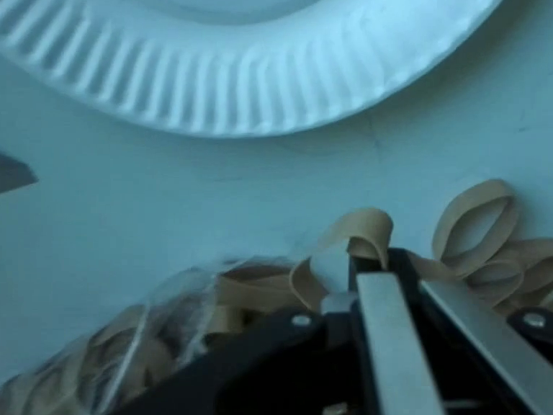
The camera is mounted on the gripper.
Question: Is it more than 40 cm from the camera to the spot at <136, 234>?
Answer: no

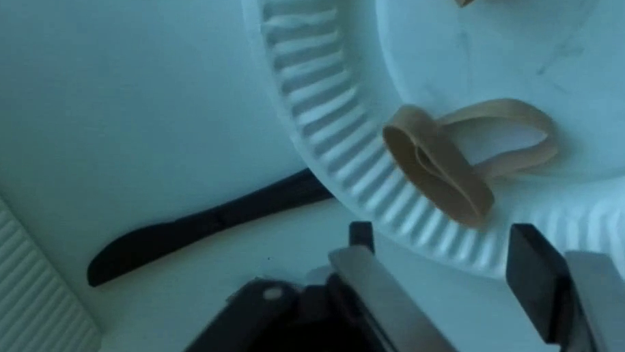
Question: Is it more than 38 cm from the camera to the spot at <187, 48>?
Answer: no

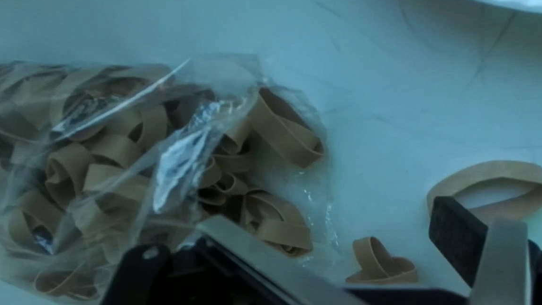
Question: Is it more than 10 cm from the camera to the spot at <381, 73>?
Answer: yes

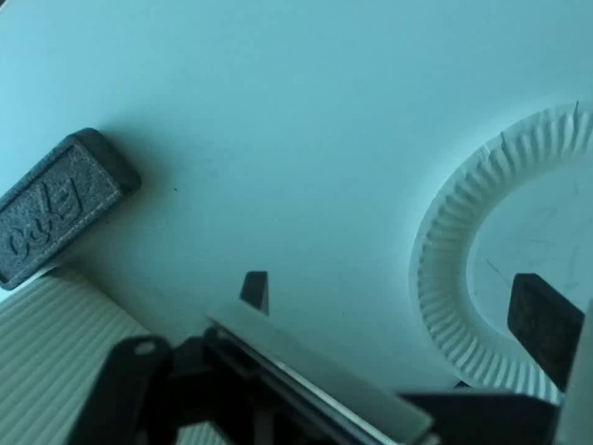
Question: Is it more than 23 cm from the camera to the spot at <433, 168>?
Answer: yes

